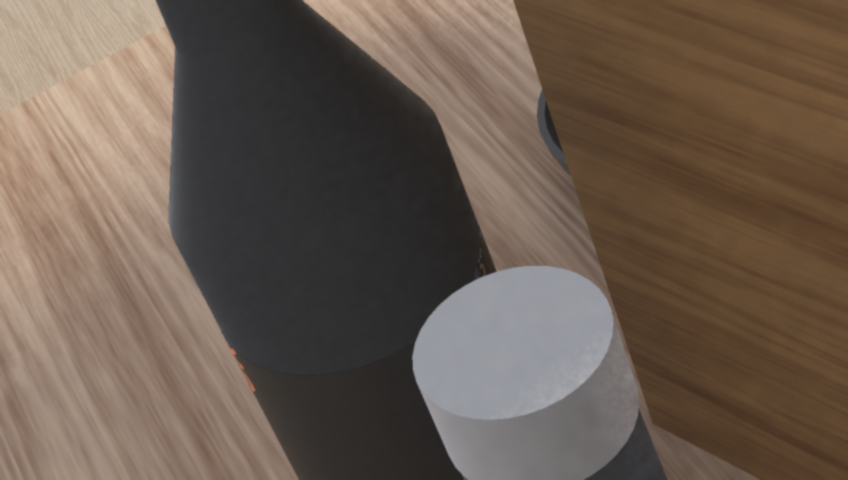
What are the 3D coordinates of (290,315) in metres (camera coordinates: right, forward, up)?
(-0.034, 0.500, -0.019)

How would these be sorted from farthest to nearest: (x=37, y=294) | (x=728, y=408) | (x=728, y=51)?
(x=37, y=294)
(x=728, y=408)
(x=728, y=51)

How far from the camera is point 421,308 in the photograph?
0.51m

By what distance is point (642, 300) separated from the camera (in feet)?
2.02

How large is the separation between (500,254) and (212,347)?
11.7cm

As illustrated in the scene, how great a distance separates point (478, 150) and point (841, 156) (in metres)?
0.32

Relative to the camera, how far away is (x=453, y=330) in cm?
29.1

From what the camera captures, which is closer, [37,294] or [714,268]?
[714,268]

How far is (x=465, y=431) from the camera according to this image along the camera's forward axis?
0.920 ft

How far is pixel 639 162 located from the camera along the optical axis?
56.1 centimetres

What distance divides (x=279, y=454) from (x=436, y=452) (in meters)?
0.18

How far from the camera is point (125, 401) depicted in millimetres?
756

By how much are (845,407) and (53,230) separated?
1.305 ft

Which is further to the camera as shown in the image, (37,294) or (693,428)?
(37,294)

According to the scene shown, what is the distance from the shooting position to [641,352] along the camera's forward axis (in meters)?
0.64

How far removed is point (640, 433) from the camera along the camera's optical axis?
295 millimetres

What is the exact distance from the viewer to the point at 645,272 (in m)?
0.60

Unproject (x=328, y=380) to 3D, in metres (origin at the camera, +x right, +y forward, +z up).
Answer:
(-0.025, 0.515, -0.037)

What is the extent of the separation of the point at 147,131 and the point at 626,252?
33.7 cm

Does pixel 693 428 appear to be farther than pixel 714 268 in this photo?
Yes

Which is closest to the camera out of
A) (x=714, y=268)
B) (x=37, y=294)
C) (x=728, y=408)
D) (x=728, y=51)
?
(x=728, y=51)

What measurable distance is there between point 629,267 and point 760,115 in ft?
0.38

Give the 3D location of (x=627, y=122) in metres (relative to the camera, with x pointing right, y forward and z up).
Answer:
(0.057, 0.551, 0.033)
